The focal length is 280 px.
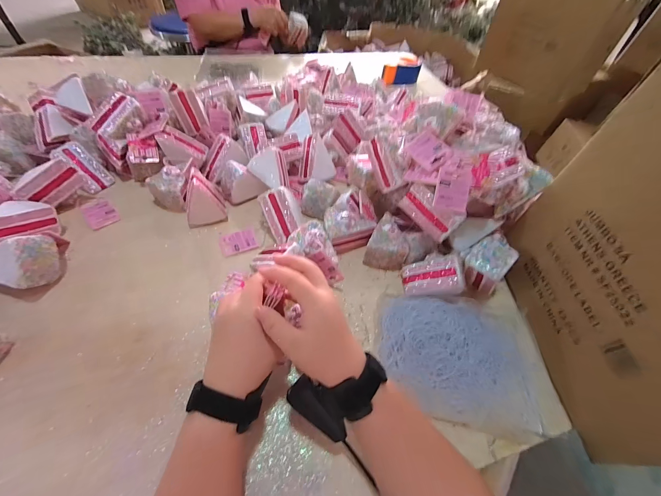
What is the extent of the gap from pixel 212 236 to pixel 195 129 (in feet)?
0.800

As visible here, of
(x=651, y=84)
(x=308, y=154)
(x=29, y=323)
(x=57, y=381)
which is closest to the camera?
(x=651, y=84)

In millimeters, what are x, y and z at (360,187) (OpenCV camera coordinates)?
(53, -109, 510)

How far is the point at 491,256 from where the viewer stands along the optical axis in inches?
16.00

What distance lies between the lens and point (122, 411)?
33.2 cm

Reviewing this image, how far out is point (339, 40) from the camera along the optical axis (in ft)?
5.124

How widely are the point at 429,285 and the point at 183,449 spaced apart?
1.180 feet

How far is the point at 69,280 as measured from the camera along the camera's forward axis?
417mm

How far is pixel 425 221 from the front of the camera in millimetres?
434

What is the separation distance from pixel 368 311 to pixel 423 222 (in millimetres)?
160

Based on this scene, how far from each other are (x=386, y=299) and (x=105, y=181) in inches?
22.13

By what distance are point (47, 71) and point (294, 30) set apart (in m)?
0.791

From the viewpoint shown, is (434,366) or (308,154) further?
(308,154)

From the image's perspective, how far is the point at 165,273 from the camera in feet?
1.422

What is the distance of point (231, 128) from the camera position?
2.014ft

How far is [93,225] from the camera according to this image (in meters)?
0.477

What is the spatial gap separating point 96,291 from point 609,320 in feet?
2.151

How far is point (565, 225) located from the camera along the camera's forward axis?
0.380 metres

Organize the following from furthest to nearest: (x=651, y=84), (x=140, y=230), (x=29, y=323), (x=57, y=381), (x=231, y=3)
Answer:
(x=231, y=3)
(x=140, y=230)
(x=29, y=323)
(x=57, y=381)
(x=651, y=84)

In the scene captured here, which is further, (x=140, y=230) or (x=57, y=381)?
(x=140, y=230)

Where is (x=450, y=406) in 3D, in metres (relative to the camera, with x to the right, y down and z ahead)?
(0.153, 0.201, 0.360)

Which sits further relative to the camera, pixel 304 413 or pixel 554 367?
pixel 554 367

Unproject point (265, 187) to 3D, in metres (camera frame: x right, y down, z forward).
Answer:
(-0.121, -0.114, 0.530)
